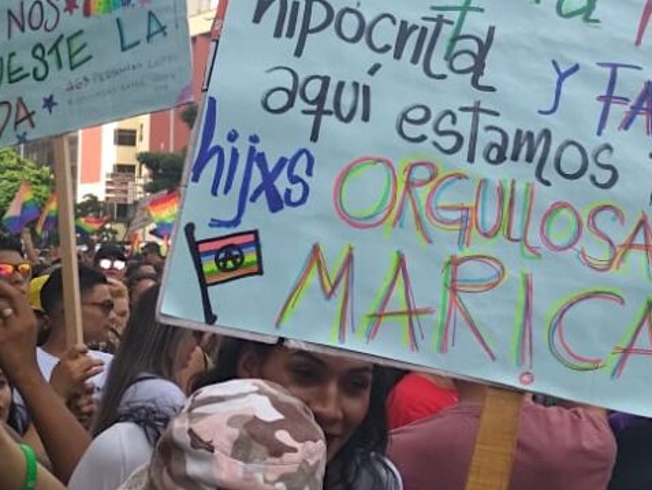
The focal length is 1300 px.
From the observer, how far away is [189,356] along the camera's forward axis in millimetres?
3817

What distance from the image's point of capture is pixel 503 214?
2.24m

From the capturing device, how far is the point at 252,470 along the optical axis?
170 centimetres

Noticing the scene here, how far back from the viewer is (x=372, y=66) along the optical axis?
2.30 m

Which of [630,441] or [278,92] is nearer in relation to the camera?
[278,92]

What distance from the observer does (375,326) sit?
2.21 meters

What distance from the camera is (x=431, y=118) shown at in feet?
7.50

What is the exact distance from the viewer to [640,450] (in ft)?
11.0

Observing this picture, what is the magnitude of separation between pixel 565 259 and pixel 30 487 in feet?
3.40

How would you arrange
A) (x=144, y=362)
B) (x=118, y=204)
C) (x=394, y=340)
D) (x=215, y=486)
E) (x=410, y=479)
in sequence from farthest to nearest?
(x=118, y=204) > (x=144, y=362) > (x=410, y=479) > (x=394, y=340) > (x=215, y=486)

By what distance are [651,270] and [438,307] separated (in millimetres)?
375

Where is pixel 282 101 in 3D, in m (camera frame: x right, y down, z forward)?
(-0.08, -0.25, 2.27)

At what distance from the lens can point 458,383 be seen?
3259 millimetres

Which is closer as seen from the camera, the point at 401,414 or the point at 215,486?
the point at 215,486

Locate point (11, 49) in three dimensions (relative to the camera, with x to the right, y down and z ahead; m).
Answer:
(-1.10, -0.68, 4.59)

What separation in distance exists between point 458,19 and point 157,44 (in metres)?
2.11

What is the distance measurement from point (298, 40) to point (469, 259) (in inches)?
19.3

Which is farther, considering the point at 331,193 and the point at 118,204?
the point at 118,204

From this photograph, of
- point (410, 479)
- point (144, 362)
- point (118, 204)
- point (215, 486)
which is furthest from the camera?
point (118, 204)

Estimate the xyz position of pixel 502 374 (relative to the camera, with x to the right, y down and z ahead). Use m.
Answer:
(0.30, 0.22, 2.18)

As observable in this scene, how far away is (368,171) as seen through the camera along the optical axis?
89.0 inches

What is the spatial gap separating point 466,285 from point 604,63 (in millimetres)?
480

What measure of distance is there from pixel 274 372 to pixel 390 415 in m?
1.44
